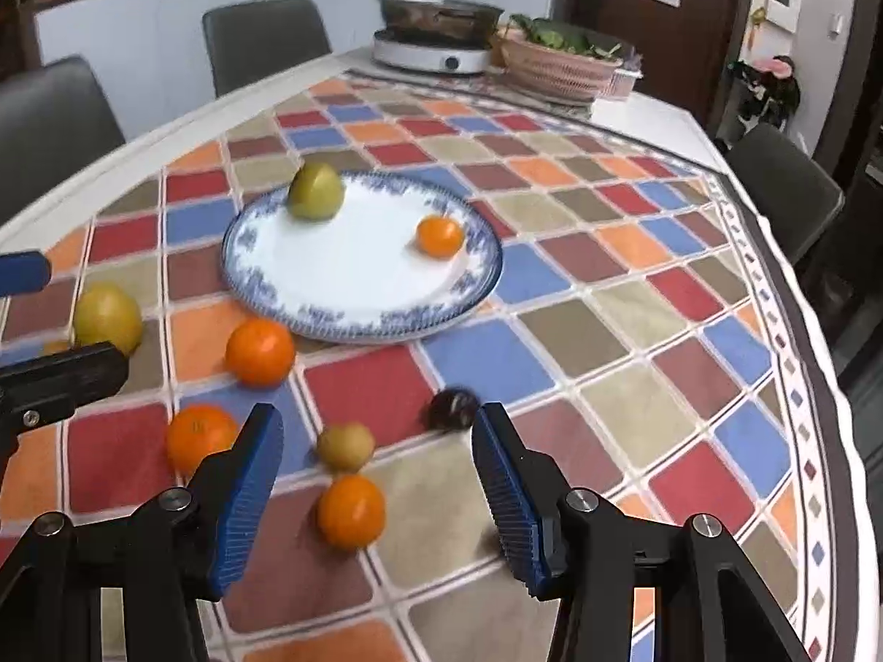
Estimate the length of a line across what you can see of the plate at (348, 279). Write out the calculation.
Actual size ≈ 21.0 cm
Edges: (222, 256), (501, 256)
Size in the image = 501 - 222 = 279 px
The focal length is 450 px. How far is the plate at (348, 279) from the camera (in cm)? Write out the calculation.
Distance from the camera = focal length * actual size / size in the image = 450 * 21.0 / 279 = 33.9 cm
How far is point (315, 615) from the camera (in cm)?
15.8
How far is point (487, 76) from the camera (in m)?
0.838
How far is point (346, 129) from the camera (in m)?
0.551
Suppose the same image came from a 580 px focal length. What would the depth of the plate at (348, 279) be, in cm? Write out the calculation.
Distance from the camera = focal length * actual size / size in the image = 580 * 21.0 / 279 = 43.7 cm
